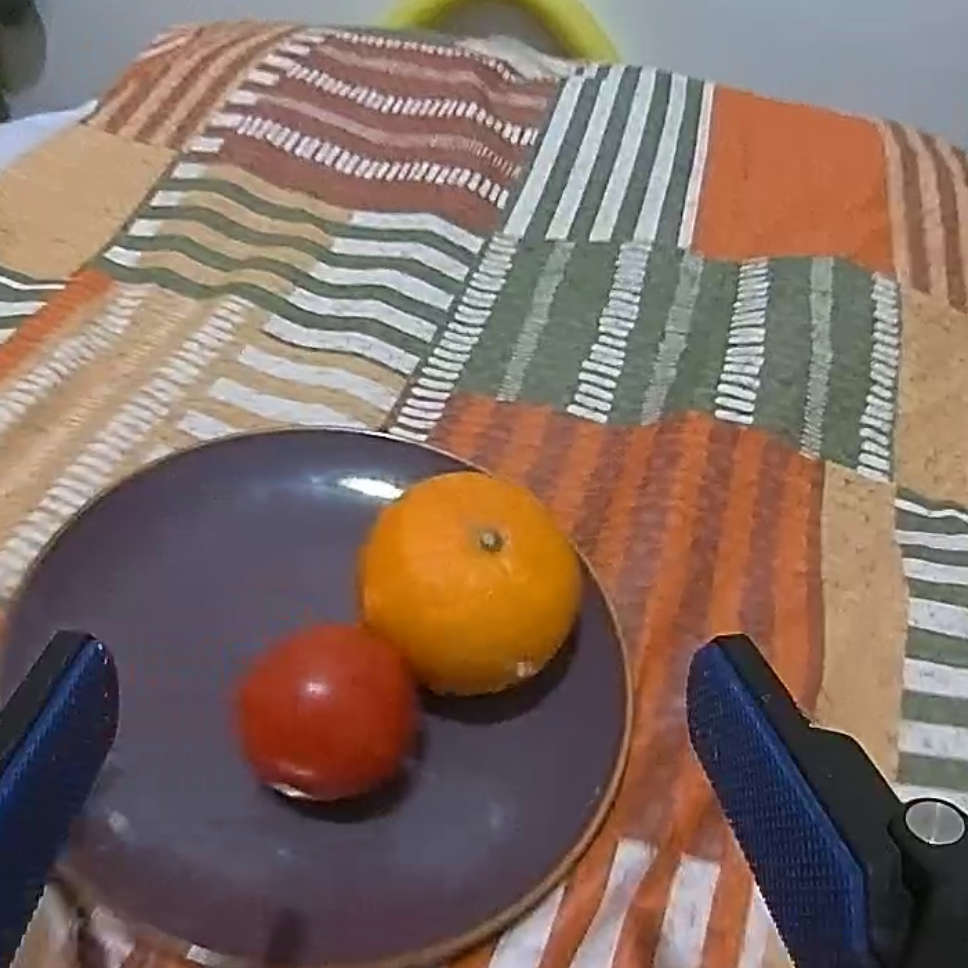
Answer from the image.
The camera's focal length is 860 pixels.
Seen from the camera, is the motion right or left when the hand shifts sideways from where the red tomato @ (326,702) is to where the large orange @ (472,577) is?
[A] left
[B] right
B
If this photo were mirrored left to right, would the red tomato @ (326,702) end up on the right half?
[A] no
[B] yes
B
